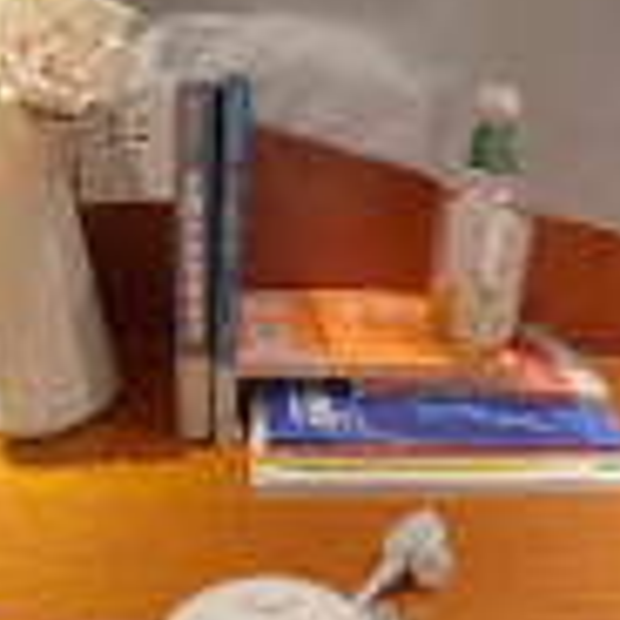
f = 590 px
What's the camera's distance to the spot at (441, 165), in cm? Maybe 50 cm.
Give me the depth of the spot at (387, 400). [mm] 415 mm from the camera.
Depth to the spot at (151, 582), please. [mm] 271 mm, roughly.
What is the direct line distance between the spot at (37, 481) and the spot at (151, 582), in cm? I get 12 cm.
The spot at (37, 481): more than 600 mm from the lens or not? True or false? false
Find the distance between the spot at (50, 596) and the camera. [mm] 253 mm, roughly.
